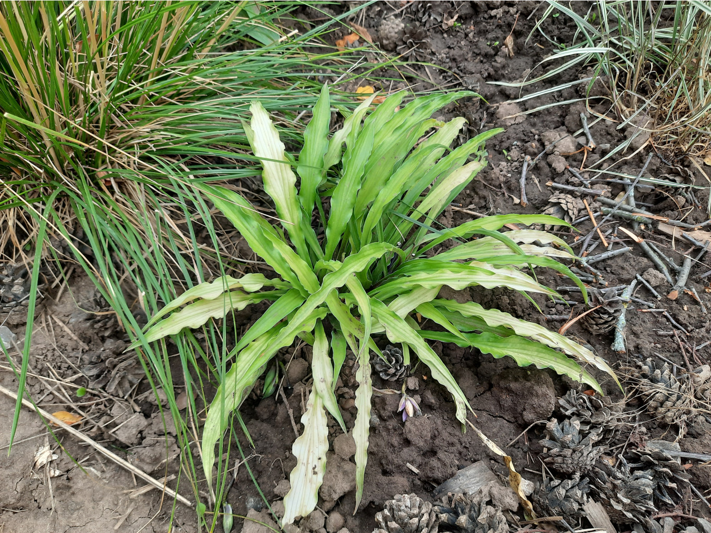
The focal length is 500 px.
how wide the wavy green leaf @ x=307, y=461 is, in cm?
Approximately 2.4 cm
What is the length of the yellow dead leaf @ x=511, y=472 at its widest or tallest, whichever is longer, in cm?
Approximately 9.6 cm
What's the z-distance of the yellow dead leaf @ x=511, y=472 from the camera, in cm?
Approximately 41.5 cm
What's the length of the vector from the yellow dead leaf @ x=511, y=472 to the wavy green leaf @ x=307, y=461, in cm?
Approximately 16.8 cm
